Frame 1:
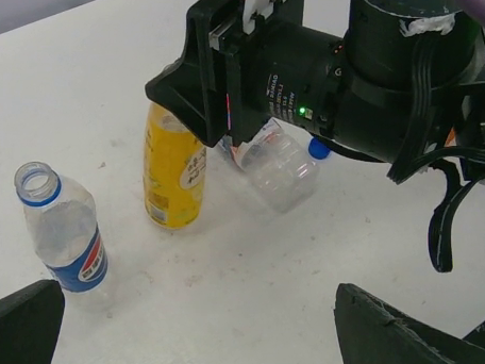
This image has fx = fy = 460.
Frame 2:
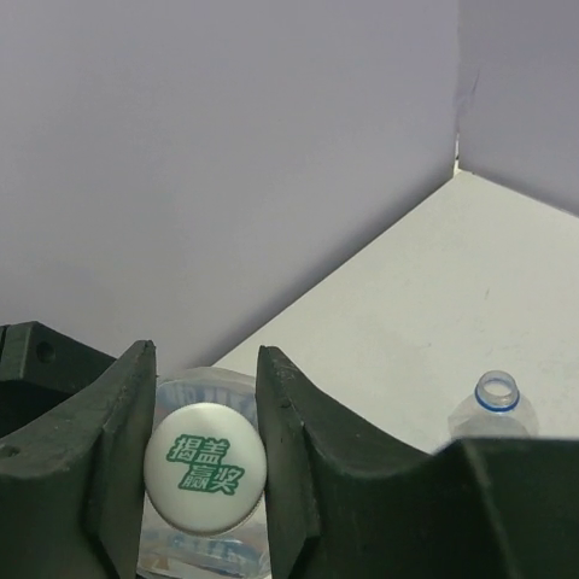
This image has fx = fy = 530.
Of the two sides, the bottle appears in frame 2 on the right.
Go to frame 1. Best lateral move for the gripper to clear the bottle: right.
